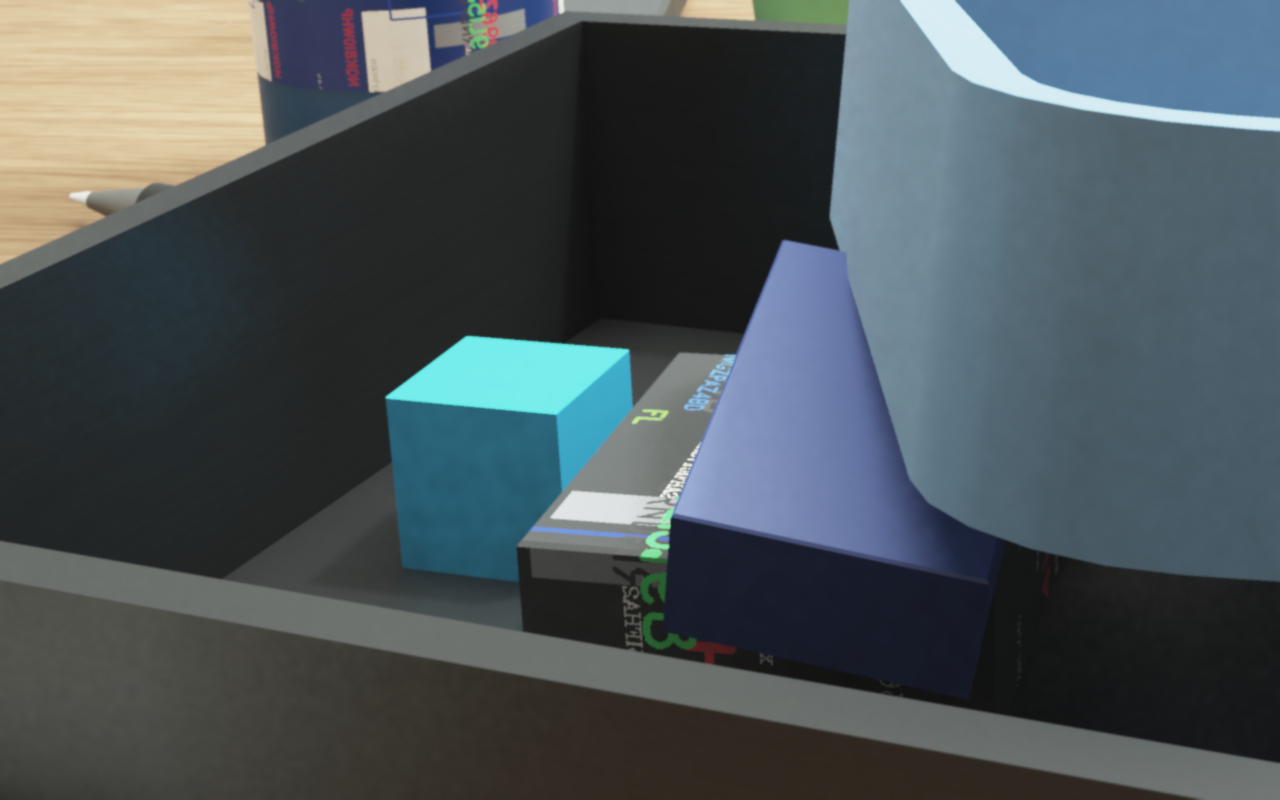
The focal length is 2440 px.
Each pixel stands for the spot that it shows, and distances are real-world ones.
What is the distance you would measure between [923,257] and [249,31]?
68.0cm

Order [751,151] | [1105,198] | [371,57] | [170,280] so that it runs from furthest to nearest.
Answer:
[371,57] > [751,151] > [170,280] > [1105,198]

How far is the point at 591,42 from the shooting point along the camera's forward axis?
0.559 metres

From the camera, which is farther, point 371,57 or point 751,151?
point 371,57

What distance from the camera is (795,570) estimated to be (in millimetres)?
341

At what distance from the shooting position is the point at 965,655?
1.123ft

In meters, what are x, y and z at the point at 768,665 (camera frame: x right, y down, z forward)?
(0.020, 0.042, 0.384)

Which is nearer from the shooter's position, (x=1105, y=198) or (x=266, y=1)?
(x=1105, y=198)

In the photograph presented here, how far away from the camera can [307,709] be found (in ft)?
0.886

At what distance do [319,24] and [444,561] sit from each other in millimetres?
245

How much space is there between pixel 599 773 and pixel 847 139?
17.7 cm

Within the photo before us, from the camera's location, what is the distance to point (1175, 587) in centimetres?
43.0

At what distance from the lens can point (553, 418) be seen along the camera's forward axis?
432 mm

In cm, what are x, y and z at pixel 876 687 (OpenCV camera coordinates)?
(3.7, 4.5, 38.0)

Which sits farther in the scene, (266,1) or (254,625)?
(266,1)

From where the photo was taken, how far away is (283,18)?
2.168 ft

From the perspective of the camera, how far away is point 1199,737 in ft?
1.246

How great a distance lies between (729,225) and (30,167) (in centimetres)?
29.2

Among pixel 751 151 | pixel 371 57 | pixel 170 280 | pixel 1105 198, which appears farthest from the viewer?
pixel 371 57

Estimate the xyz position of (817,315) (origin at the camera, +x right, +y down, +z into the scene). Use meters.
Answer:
(0.028, -0.013, 0.380)

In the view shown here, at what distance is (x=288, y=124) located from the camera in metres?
0.673

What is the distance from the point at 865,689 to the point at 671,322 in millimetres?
207

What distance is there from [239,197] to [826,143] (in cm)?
15.0
